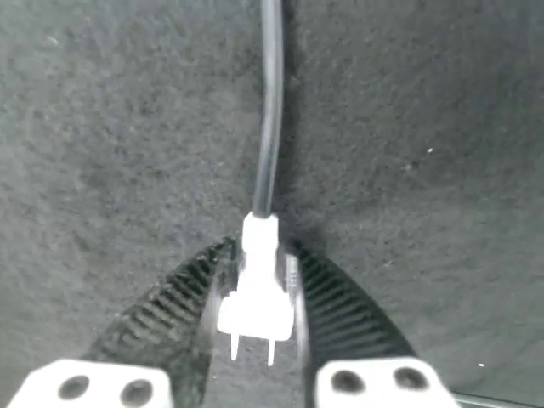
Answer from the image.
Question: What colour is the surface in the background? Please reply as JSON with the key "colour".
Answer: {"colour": "dark grey"}

Question: Need depth of the spot at (425, 127) from the camera.
Answer: 10.8 centimetres, roughly.

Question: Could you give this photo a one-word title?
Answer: Plug

Question: Distance, the spot at (425, 127) to the plug at (254, 309)?
Answer: About 7.4 centimetres, straight-line.

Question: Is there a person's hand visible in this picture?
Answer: No, there isn't a hand in the picture.

Question: What's the distance from my viewpoint to the plug at (254, 309)?
Answer: It's about 12.2 centimetres away.

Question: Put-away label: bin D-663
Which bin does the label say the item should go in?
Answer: The label says it should go in bin D-663.

Question: Depth reading at the spot at (456, 78)?
Answer: It's roughly 10.0 centimetres from the lens.

